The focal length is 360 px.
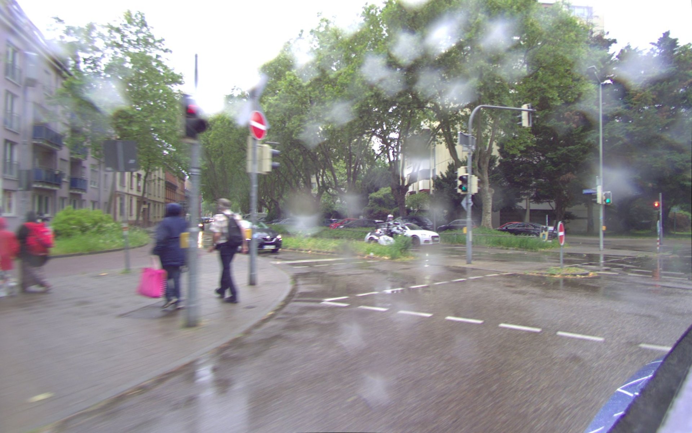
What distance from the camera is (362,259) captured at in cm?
1232

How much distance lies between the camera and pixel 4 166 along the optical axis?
797 inches

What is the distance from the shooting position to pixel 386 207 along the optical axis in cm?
5922

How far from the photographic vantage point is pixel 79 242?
47.6 feet

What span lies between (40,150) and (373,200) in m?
46.0

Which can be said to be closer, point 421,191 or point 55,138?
point 55,138

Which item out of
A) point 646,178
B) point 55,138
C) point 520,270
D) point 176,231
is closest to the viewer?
point 176,231

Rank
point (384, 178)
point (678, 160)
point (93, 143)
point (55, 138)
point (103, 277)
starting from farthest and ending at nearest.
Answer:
point (384, 178), point (678, 160), point (55, 138), point (93, 143), point (103, 277)

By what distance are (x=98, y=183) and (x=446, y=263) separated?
36044mm

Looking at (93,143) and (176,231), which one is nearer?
(176,231)

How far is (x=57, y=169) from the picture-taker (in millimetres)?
26655

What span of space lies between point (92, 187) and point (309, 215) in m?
20.4

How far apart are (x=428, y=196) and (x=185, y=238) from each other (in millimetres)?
45177

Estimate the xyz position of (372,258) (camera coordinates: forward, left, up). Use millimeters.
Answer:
(13514, -1181, -1682)

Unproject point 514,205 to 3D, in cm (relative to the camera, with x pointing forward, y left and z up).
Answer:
(3933, -1901, 70)

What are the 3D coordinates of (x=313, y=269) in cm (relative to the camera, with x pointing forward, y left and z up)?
(993, 78, -151)

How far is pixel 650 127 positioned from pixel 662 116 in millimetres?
1067

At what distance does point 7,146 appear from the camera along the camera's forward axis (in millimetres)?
20840

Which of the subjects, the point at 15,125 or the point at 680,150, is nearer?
the point at 15,125

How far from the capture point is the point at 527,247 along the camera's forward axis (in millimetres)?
18830

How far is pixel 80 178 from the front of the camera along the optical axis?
96.5 feet

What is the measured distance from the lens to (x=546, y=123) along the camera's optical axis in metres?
31.2

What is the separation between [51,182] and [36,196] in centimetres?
126
